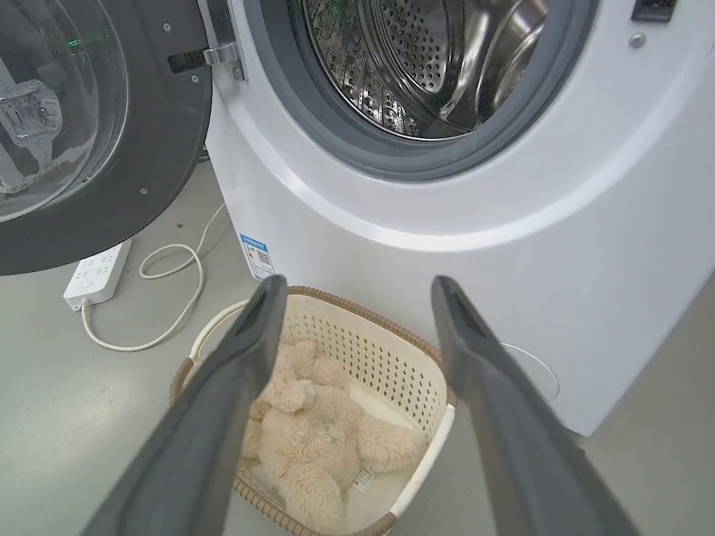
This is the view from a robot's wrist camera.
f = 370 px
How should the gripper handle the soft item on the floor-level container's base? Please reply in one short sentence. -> The gripper should close gently around the plush toy's body and lift it straight up until it clears the basket's rim.
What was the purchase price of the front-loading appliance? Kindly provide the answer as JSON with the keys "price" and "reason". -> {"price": null, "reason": "The purchase price cannot be determined from the photo."}
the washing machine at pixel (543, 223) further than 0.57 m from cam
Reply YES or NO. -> NO
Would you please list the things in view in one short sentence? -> The view contains an open washing machine, a basket holding a light brown plush toy, a white power strip with a cable, and two gripper fingers.
